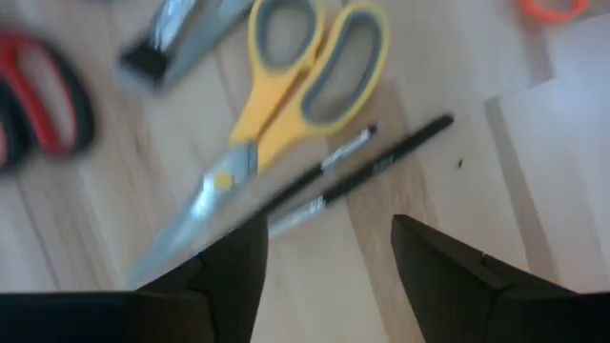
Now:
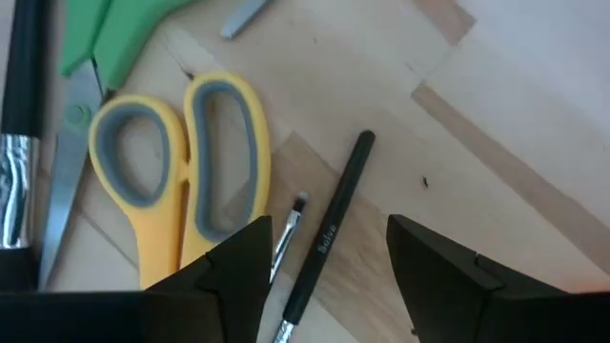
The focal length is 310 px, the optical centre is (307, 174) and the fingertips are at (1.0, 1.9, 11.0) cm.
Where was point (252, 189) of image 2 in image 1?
[350, 102]
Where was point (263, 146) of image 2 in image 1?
[376, 76]
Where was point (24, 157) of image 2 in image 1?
out of view
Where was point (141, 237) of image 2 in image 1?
[255, 93]
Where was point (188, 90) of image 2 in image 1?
[346, 8]
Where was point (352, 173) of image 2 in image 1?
[419, 137]
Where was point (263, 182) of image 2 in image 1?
[361, 101]
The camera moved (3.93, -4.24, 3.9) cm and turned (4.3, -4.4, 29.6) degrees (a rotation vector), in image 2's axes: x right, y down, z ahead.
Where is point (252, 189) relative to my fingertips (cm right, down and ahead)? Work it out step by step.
Match in image 1: (350, 102)
Lens distortion: small
With the camera's turn undone = (350, 102) rotated by (-4.3, 4.4, -29.6) degrees = (337, 107)
Parallax in x = 337 - 252 = 85 px
Pixels from centre = 337 - 307 = 30 px
Depth = (focal length × move right - pixels from centre × move ahead) / parallax = (310 × 3.93 - 30 × 3.9) / 85 = (1218.3 - 117) / 85 = 1101.3 / 85 = 13.0 cm
Right of the camera = (x - centre x) × depth / focal length = (252 - 307) × 13.0 / 310 = -2.3 cm
Down from the camera = (y - centre y) × depth / focal length = (189 - 174) × 13.0 / 310 = 0.6 cm
From the fingertips = (right, down, depth) - fingertips = (-2.3, 0.6, 13.0) - (1.0, 1.9, 11.0) = (-3.3, -1.3, 2.0) cm
Between the fingers? no
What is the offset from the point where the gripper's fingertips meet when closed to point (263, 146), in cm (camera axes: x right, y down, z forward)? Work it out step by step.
Match in image 1: (376, 76)
Lens distortion: small
With the camera's turn undone = (376, 76) rotated by (-4.3, 4.4, -29.6) degrees = (347, 72)
Parallax in x = 347 - 263 = 84 px
Pixels from centre = 347 - 307 = 40 px
Depth = (focal length × move right - pixels from centre × move ahead) / parallax = (310 × 3.93 - 40 × 3.9) / 84 = (1218.3 - 156) / 84 = 1062.3 / 84 = 12.6 cm
Right of the camera = (x - centre x) × depth / focal length = (263 - 307) × 12.6 / 310 = -1.8 cm
Down from the camera = (y - centre y) × depth / focal length = (146 - 174) × 12.6 / 310 = -1.1 cm
From the fingertips = (right, down, depth) - fingertips = (-1.8, -1.1, 12.6) - (1.0, 1.9, 11.0) = (-2.8, -3.0, 1.6) cm
Between the fingers? no
